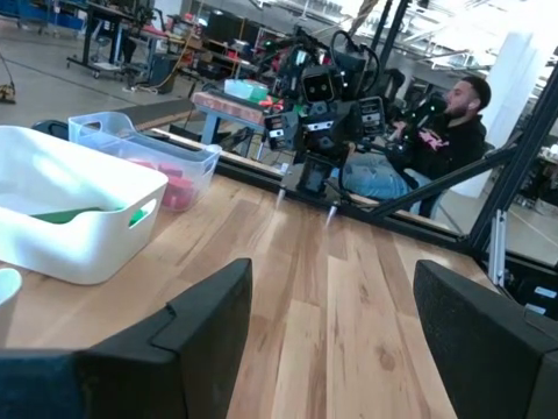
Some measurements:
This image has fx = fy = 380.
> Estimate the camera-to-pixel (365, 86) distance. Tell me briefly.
Looks like 24.1 in.
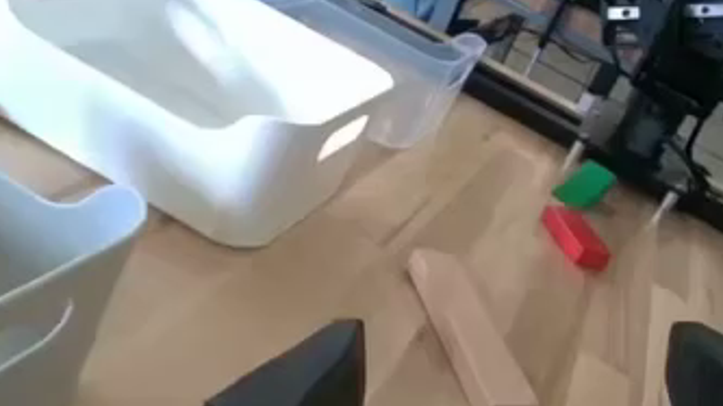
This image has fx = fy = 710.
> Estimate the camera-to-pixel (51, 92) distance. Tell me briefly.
Looks like 14.8 in.
